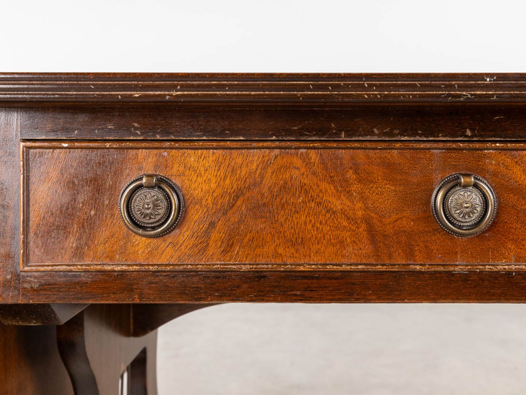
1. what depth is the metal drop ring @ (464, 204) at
44.9 cm
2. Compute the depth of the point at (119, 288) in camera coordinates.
45.4 cm
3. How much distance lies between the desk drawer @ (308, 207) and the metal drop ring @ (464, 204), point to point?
11.2 cm
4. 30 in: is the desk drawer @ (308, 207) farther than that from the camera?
nope
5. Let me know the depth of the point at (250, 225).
45.4 cm
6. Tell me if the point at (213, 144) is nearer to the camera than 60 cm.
yep
